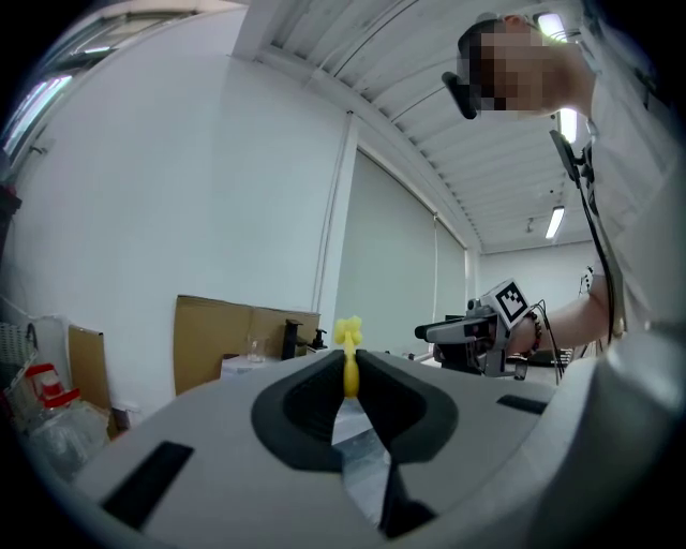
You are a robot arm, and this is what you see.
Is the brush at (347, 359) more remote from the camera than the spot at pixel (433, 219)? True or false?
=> false
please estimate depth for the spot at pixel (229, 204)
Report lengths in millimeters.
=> 593 mm
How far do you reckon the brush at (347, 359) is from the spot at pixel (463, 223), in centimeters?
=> 358.3 cm
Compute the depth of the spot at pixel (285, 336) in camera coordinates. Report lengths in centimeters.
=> 60.6 cm
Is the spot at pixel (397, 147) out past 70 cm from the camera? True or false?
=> true
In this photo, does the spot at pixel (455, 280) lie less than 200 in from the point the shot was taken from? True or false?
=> true
